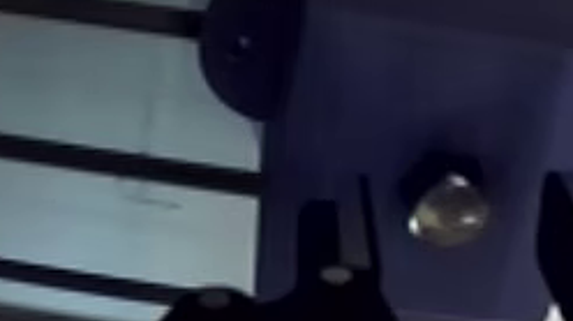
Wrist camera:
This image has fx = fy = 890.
How far should the jaws open to grab the small metallic bolt at (451, 211), in cm? 1.7
